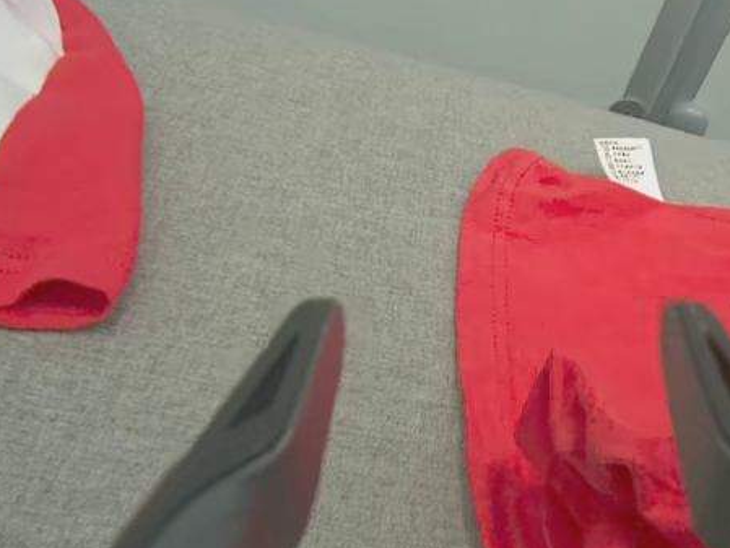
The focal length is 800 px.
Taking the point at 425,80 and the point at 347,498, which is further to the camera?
the point at 425,80

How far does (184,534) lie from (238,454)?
1.0cm

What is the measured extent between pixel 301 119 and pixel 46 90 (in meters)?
0.091

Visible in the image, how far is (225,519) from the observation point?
74 mm

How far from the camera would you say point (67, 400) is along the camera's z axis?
0.690ft

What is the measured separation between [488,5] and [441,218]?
43.5 centimetres

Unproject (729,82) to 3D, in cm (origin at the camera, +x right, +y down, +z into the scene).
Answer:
(33.1, -17.6, 68.9)

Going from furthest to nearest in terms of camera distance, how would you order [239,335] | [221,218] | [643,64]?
[643,64], [221,218], [239,335]

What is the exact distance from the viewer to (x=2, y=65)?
28.5 centimetres

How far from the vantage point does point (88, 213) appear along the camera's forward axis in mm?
239

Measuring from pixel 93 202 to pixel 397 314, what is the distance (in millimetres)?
94

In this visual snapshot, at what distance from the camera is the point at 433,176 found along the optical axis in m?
0.309

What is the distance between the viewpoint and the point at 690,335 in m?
0.091

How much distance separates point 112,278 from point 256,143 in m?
0.098

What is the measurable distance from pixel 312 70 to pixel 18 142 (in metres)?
0.145

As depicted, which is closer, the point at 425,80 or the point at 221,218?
the point at 221,218

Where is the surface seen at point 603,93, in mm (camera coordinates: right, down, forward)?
(216, -164, 699)

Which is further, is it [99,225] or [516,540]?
[99,225]

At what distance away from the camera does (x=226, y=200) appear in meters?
0.274

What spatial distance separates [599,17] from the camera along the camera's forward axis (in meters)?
0.654

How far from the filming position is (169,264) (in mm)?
249

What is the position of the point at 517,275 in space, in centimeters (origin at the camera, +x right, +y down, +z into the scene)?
(5.2, 0.1, 26.4)

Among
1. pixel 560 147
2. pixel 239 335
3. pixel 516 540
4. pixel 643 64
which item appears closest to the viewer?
pixel 516 540
